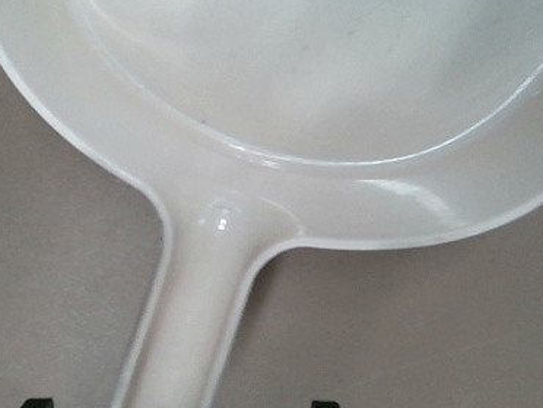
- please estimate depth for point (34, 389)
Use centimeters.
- That's 26.0 centimeters.
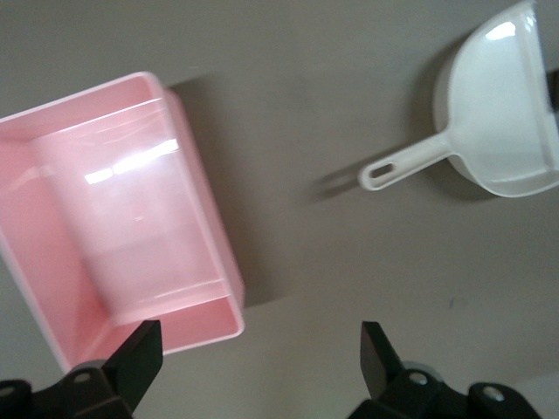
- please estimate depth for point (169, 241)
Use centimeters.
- That's 49.5 centimeters.
